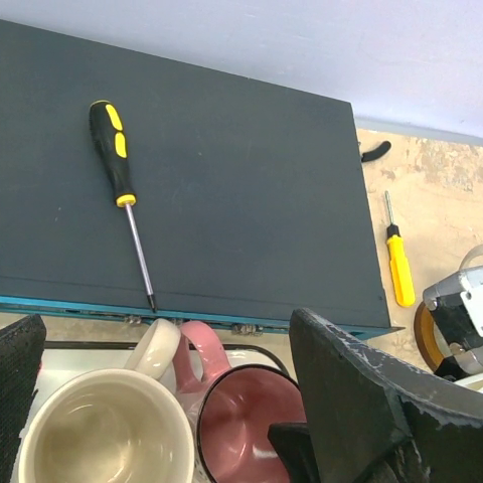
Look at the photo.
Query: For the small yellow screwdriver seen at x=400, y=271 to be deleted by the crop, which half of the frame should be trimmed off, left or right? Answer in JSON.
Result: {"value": "right"}
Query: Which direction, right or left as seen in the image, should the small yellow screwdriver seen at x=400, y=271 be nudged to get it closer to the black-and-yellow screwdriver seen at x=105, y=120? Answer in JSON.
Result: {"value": "left"}
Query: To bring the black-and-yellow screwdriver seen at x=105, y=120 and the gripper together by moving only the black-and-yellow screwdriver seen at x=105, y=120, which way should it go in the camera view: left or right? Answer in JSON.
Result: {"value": "right"}
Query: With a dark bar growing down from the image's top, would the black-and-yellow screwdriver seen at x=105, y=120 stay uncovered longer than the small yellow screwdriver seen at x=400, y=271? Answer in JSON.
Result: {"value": "no"}
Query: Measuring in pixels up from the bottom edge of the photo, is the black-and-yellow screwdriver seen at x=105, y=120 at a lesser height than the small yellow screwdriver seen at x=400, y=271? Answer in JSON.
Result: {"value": "no"}
